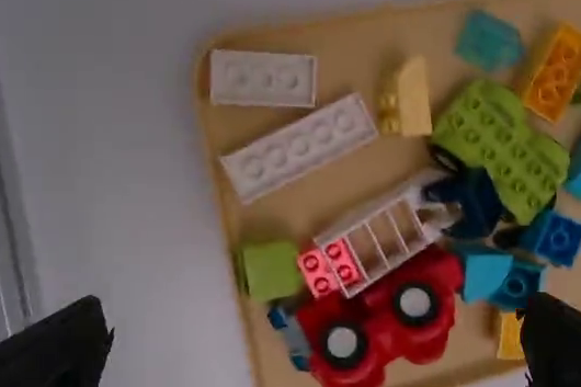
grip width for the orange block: 3.8cm
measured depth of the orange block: 29.5cm
